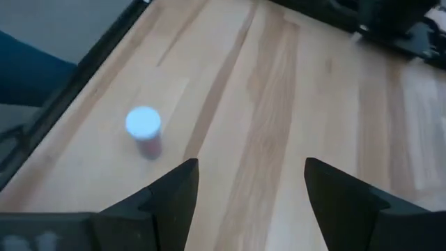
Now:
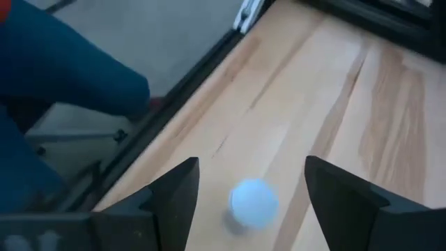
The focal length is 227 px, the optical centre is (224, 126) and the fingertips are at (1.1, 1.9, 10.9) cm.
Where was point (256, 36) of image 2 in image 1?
[159, 4]
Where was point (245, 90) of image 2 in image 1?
[151, 53]
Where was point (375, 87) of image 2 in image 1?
[261, 38]
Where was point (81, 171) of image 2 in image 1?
[5, 135]
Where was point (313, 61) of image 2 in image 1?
[210, 21]
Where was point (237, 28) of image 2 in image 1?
out of view
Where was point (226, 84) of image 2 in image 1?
[134, 49]
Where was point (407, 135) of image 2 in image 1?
[283, 73]
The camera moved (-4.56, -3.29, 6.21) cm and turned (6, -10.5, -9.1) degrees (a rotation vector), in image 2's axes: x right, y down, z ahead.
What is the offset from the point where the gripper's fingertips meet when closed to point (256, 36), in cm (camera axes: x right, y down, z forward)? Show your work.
Match in image 1: (159, 4)
Lens distortion: small
Corrected for the turn = (159, 4) rotated by (-6, 10.5, 9.1) degrees = (221, 31)
Disparity in x = 221 - 256 = -35 px
Pixels from centre = 221 - 224 = -3 px
Depth = (focal length * move right - pixels from centre * move ahead) / disparity = (227 * (-4.56) - (-3) * 6.21) / (-35) = (-1035.12 - (-18.63)) / (-35) = -1016.49 / (-35) = 29.0 cm
Right of the camera = (x - centre x) * depth / focal length = (256 - 224) * 29.0 / 227 = 4.1 cm
Down from the camera = (y - centre y) * depth / focal length = (36 - 126) * 29.0 / 227 = -11.5 cm
From the fingertips = (right, down, depth) - fingertips = (4.1, -11.5, 29.0) - (1.1, 1.9, 10.9) = (3.0, -13.4, 18.1) cm
Between the fingers? no
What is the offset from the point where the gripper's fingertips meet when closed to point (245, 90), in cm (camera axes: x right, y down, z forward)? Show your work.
Match in image 1: (151, 53)
Lens distortion: small
Corrected for the turn = (151, 53) rotated by (-6, 10.5, 9.1) degrees = (206, 74)
Disparity in x = 206 - 245 = -39 px
Pixels from centre = 206 - 224 = -18 px
Depth = (focal length * move right - pixels from centre * move ahead) / disparity = (227 * (-4.56) - (-18) * 6.21) / (-39) = (-1035.12 - (-111.78)) / (-39) = -923.34 / (-39) = 23.7 cm
Right of the camera = (x - centre x) * depth / focal length = (245 - 224) * 23.7 / 227 = 2.2 cm
Down from the camera = (y - centre y) * depth / focal length = (90 - 126) * 23.7 / 227 = -3.8 cm
From the fingertips = (right, down, depth) - fingertips = (2.2, -3.8, 23.7) - (1.1, 1.9, 10.9) = (1.1, -5.7, 12.8) cm
Between the fingers? no
